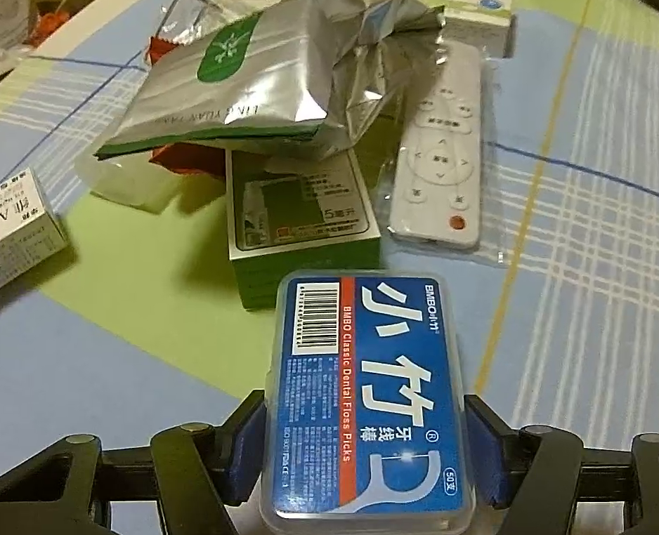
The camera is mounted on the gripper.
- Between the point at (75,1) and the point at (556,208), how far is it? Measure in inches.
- 44.7 inches
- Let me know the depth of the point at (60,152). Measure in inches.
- Approximately 11.3 inches.
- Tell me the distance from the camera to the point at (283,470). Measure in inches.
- Roughly 4.5 inches.
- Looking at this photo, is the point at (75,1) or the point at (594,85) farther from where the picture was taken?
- That would be the point at (75,1).
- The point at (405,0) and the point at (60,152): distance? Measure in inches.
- About 8.5 inches.
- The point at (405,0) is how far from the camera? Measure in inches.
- 8.7 inches.
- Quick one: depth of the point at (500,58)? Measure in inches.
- I'd estimate 12.2 inches.
